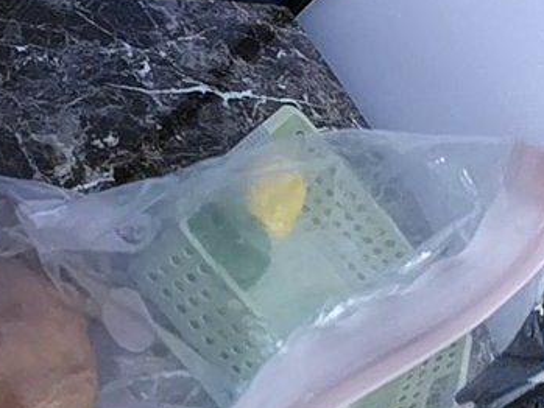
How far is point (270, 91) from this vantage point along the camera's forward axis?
0.627 metres

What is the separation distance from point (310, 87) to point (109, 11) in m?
0.302

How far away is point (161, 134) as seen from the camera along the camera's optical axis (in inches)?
18.24

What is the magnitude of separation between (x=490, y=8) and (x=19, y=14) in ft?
2.054

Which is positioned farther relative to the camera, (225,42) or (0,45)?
(225,42)

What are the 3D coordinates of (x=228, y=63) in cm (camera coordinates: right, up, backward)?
(-4.8, 16.1, -59.6)

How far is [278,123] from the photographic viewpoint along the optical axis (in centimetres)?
44.6

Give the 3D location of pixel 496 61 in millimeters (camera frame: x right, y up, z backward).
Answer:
(332, 201, -718)

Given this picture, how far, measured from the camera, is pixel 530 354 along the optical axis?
0.419 ft

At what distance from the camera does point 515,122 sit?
2.381ft

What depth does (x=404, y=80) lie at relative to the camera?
2.637 feet

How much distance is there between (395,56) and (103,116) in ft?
1.737

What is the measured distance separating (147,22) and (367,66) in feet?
1.366

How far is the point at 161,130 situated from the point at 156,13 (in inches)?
6.59

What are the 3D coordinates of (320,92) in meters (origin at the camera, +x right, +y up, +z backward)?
(0.068, 0.151, -0.721)

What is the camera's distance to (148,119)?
461 millimetres

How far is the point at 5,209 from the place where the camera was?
314 mm

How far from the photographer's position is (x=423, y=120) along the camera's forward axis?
2.638 ft

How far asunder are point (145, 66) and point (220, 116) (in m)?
0.092
